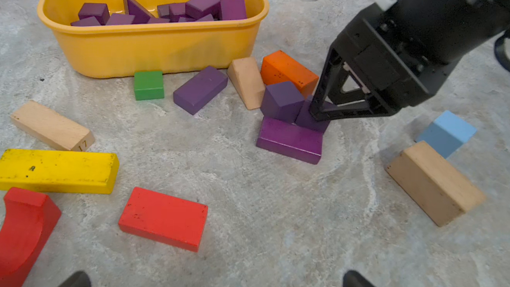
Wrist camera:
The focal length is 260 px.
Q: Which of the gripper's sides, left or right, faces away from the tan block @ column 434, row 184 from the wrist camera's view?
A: left
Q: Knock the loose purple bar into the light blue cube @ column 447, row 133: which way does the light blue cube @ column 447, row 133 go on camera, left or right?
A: right
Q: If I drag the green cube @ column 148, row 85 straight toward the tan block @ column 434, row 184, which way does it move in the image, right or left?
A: right
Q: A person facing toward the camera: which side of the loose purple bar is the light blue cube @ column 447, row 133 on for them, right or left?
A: left
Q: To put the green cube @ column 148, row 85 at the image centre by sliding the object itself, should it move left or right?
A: right
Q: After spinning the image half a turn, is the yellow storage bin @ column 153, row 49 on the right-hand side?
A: yes
